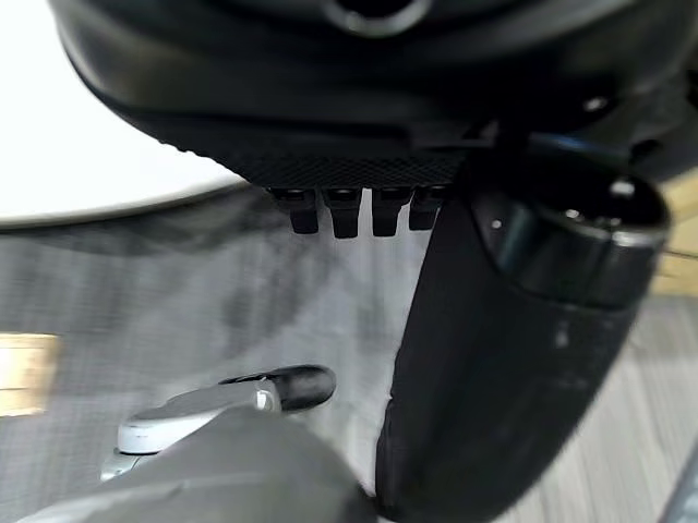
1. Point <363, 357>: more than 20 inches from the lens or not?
Yes
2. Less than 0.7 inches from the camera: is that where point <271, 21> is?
No
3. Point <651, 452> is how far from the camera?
About 32.1 inches
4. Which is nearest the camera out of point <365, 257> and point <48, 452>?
Point <48, 452>
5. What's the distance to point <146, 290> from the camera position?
About 22.5 inches
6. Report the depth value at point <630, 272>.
About 1.6 inches
